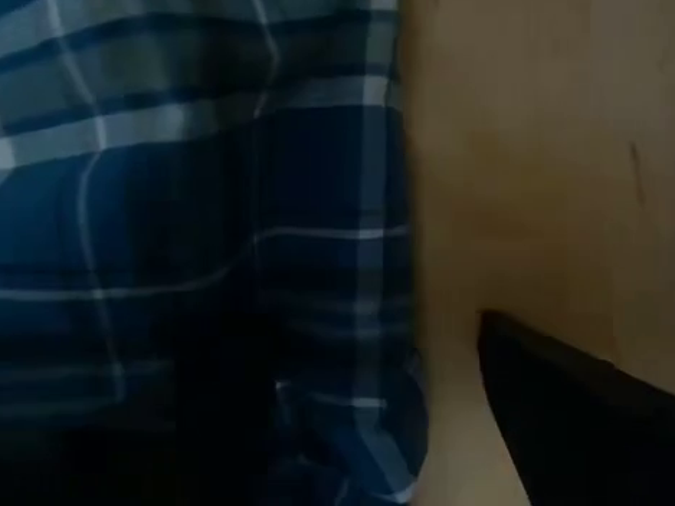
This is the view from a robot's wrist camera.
depth from camera for pixel (284, 259)
100 millimetres
Need depth of pixel (462, 26) from the camera.
97 millimetres
Give the depth of pixel (327, 72) relative to the camera.
97 millimetres
If I'm looking through this camera, how far away is pixel (313, 403)?
99 millimetres
